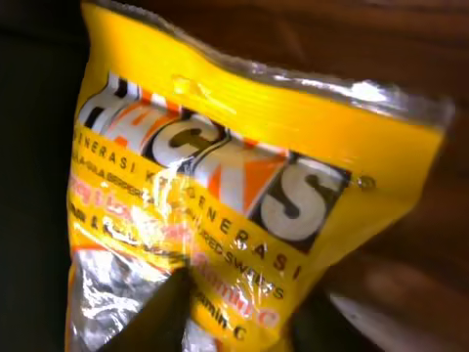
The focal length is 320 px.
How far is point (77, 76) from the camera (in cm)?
11.3
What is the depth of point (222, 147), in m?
0.083
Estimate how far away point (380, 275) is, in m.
0.087
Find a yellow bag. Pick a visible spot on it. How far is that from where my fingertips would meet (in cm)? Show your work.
Where the fingertips would meet: pixel (232, 291), depth ≈ 9.5 cm
Yellow bag: pixel (250, 164), depth ≈ 7.8 cm
Forward = object depth - fingertip depth = 7.8 - 9.5 = -1.7 cm
Right of the fingertips ≈ 0.4 cm
Down from the fingertips ≈ -3.7 cm
Total distance = sqrt(forward^2 + right^2 + down^2) = sqrt((-1.7)^2 + 0.4^2 + (-3.7)^2) = 4.1 cm
